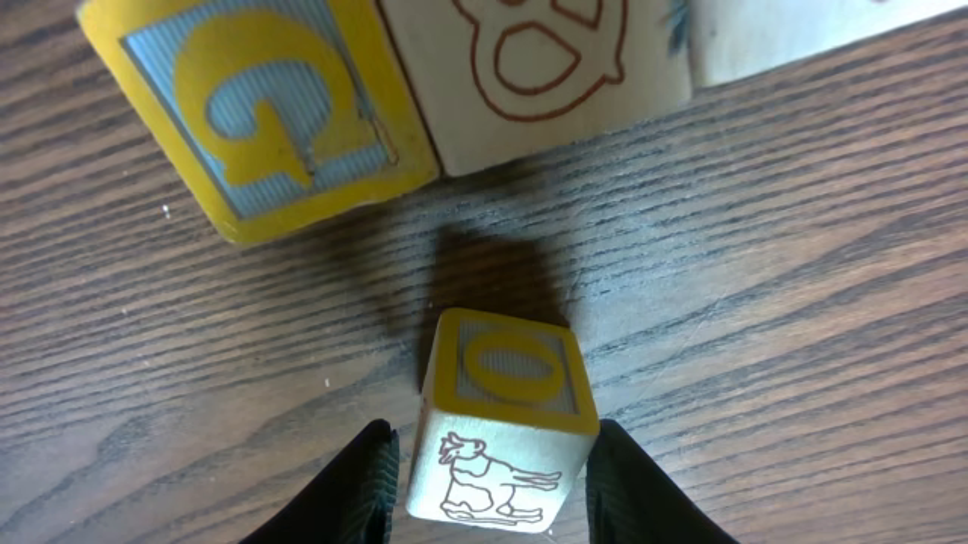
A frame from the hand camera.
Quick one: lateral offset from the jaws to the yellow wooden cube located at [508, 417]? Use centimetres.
right: 0.5
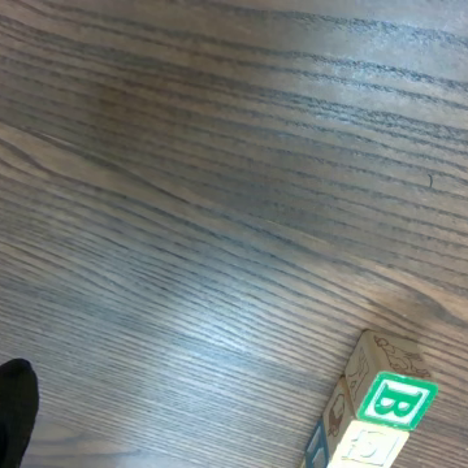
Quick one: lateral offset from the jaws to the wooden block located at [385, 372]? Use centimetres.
right: 5.9
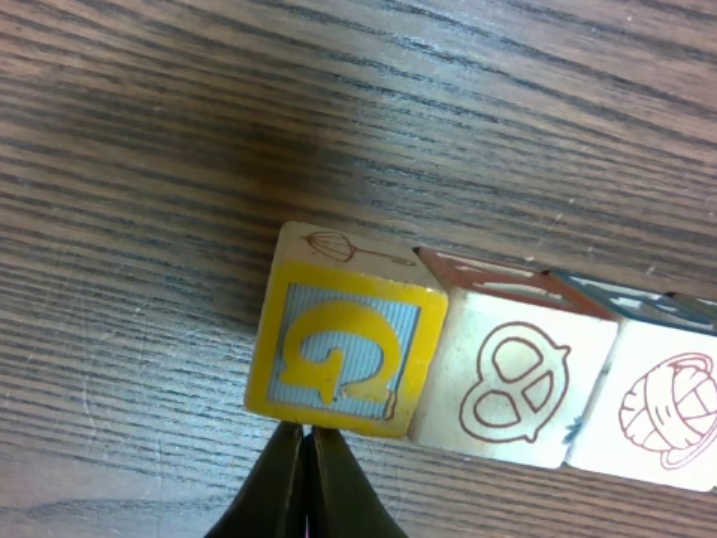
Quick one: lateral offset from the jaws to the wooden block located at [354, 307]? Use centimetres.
right: 0.8
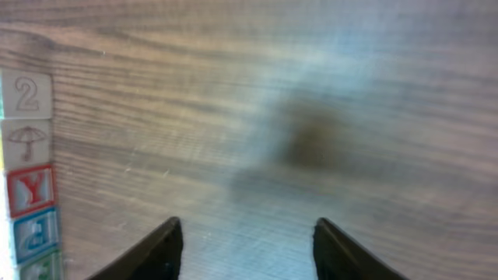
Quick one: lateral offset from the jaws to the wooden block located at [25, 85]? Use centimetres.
left: 13.8
